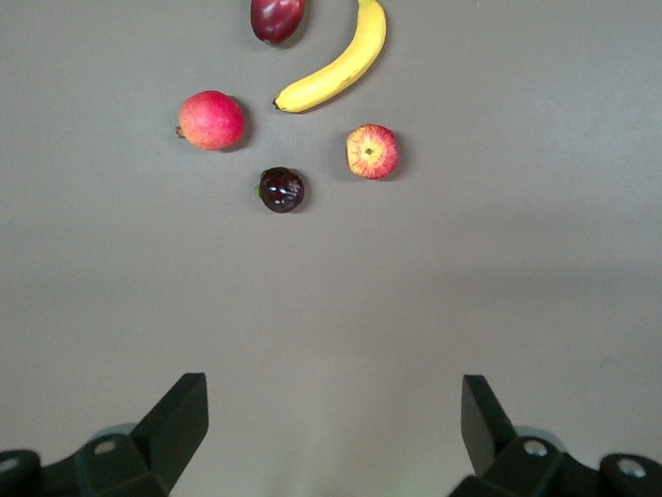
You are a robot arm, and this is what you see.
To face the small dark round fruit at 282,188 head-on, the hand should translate 9 centimeters left and 8 centimeters up.
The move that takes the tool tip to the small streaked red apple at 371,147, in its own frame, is 2 centimeters right, 13 centimeters up and 38 centimeters forward.
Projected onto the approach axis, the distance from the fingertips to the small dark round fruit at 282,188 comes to 40 centimeters.
